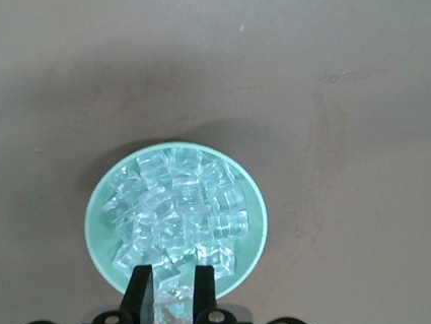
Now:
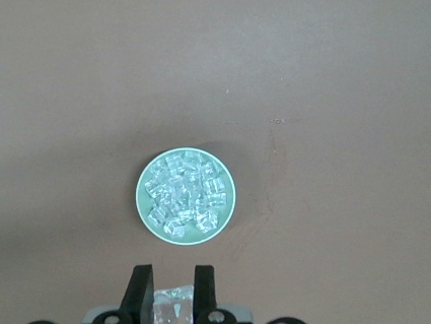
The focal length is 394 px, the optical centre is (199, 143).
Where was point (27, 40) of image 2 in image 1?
out of view
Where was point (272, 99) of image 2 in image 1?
[322, 38]
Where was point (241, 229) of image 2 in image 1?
[271, 257]
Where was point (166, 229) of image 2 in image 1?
hidden
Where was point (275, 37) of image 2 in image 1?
out of view
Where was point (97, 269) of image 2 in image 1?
out of view
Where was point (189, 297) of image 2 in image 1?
moved
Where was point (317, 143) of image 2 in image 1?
[399, 114]
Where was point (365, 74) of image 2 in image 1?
out of view
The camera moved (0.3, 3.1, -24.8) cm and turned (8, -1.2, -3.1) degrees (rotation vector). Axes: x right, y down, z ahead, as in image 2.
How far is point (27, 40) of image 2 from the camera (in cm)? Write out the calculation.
In image 1: out of view, so can't triangulate
Depth ≈ 54.8 cm
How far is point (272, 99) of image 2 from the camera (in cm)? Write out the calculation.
In image 1: (322, 38)
Lens distortion: small
Corrected for the turn = (322, 38) rotated by (-8, 1.2, 3.1) degrees = (332, 101)
Disparity in x = 332 - 272 = 60 px
Pixels from centre = 332 - 199 = 133 px
Depth = (focal length · move right - pixels from centre · move ahead) / disparity = (394 · 0.3 - 133 · (-24.8)) / 60 = (118.2 - (-3298.4)) / 60 = 3416.6 / 60 = 56.9 cm
